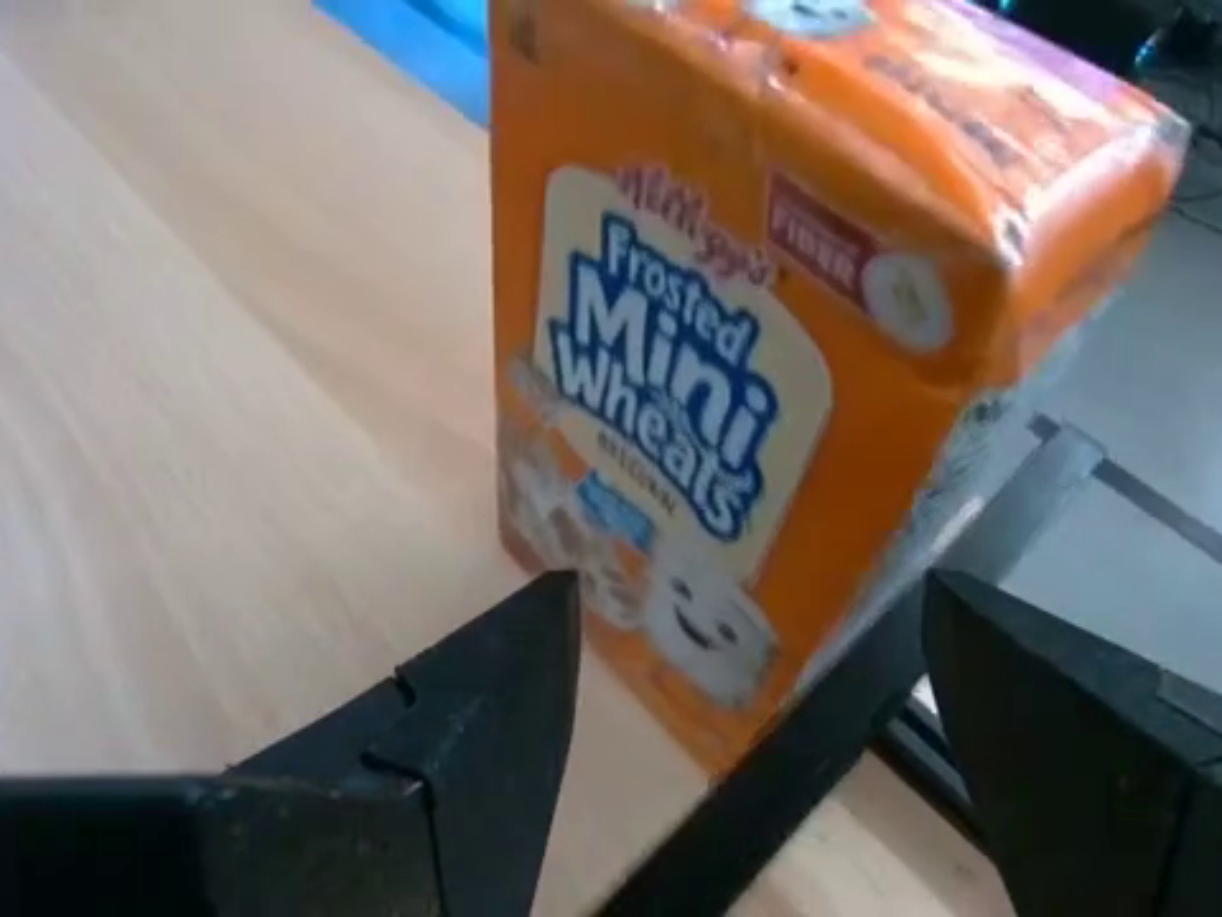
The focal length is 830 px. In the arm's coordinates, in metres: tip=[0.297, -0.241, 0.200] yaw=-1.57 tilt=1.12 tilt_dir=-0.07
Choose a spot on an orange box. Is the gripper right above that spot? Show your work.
Orange box: pixel (808, 360)
Going straight down, the gripper lands at: (690, 792)
Error right in the image: about 0.000 m
Error up in the image: about 0.013 m
Image right, in the arm's axes = (cos(yaw), sin(yaw)) = (cos(-1.57), sin(-1.57)) = (0.001, -1.000)
Image up, in the arm's axes = (-sin(yaw), cos(yaw)) = (1.000, 0.001)
Move = error right * image right + error up * image up = 0.000 * (0.001, -1.000) + 0.013 * (1.000, 0.001) = (0.013, 0.000) m
Goal = tip + move = (0.297, -0.241) + (0.013, 0.000) = (0.310, -0.241) m
Distance to move = sqrt(0.013^2 + 0.000^2) = 0.013 m
Lined up (within 0.02 m)? 0.013 < 0.02, so yes
